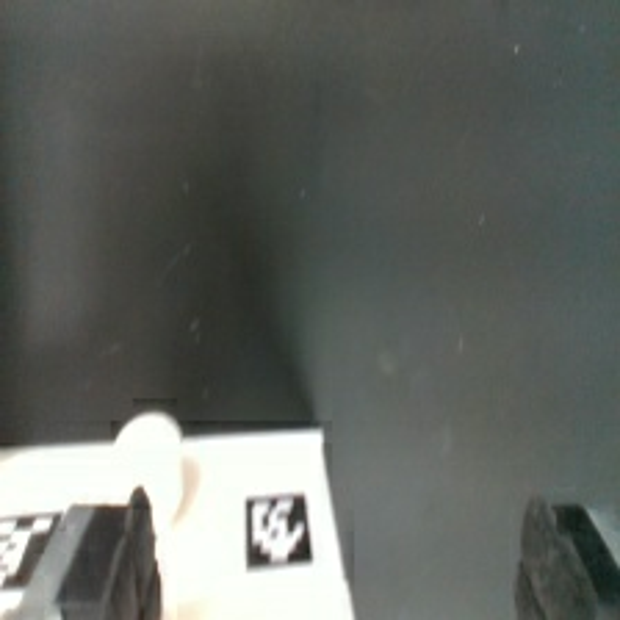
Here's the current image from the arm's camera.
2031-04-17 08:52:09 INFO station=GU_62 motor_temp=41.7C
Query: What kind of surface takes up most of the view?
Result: A dark grey, speckled surface
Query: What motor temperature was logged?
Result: 41.7C
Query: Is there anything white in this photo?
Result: Yes, there are white things in the lower left.
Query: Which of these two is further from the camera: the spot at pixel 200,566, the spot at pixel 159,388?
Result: The spot at pixel 159,388
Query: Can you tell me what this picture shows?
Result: A gripper's dark fingers reach in at the bottom of the view, near a white panel with printed markers and a white rounded object, all against a dark surface.
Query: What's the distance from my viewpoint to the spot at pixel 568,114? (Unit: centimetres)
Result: Approx. 15.5 cm
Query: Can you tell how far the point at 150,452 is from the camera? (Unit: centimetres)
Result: Approx. 12.6 cm
